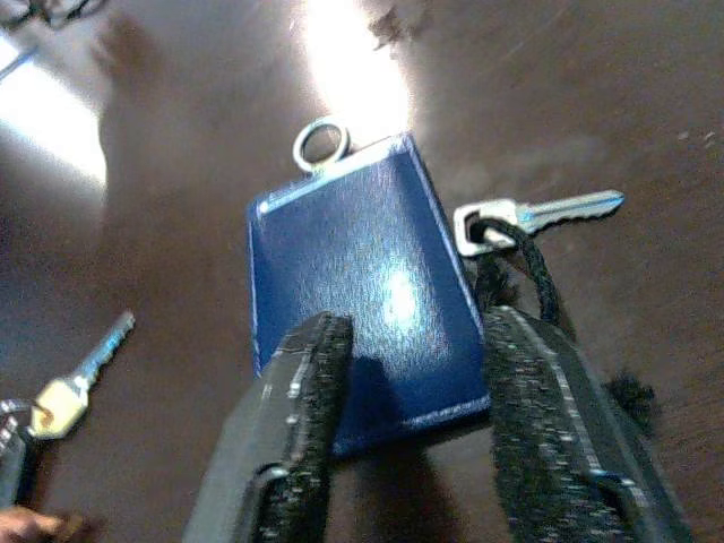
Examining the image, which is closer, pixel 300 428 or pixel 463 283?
pixel 300 428

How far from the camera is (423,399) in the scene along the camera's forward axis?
11.6 cm

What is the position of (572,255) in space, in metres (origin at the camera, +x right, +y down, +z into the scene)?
(0.057, -0.004, 0.126)

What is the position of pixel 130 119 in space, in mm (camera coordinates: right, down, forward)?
(-134, -86, 260)

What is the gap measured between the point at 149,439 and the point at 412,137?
137 mm

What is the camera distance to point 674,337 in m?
0.107

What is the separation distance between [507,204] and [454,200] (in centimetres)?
1.8

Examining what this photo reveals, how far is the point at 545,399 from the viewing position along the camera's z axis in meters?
0.072

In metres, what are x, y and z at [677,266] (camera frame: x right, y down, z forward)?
(0.078, -0.001, 0.114)

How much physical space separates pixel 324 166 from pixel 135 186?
11.0cm

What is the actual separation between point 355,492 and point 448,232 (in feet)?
0.250

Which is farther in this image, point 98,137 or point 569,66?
point 98,137

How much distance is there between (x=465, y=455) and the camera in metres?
0.111

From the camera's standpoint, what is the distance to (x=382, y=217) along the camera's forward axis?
147 mm

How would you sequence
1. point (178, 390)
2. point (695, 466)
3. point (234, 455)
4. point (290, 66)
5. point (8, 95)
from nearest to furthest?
point (234, 455), point (695, 466), point (178, 390), point (290, 66), point (8, 95)

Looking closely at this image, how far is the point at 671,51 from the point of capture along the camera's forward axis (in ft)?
0.478

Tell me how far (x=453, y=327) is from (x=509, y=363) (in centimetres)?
3.6

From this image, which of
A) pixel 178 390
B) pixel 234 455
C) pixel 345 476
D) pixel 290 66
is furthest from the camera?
pixel 290 66

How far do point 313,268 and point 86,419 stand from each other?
0.099 meters

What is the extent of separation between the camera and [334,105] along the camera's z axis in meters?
0.198

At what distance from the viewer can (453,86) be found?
176 mm

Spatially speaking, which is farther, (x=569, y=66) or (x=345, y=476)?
(x=569, y=66)

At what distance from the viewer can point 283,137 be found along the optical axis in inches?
7.86
